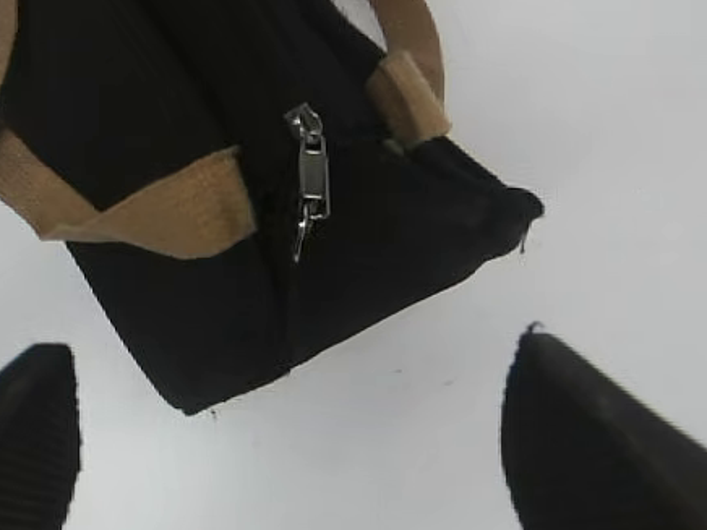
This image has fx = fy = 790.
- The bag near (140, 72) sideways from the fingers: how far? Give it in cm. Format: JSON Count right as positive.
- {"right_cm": -4.5}
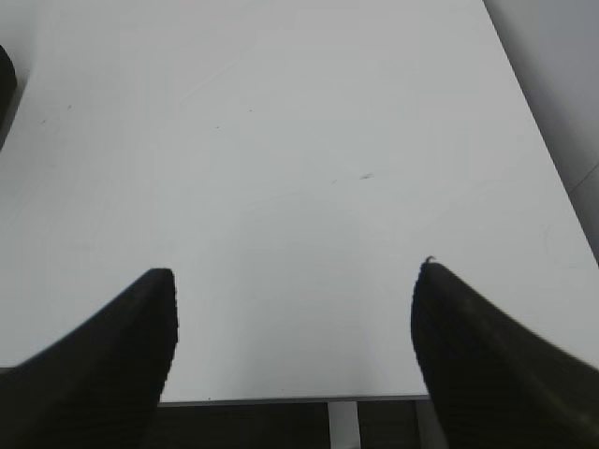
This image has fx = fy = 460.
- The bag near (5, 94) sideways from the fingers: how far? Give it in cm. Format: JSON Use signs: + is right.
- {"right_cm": -25.0}
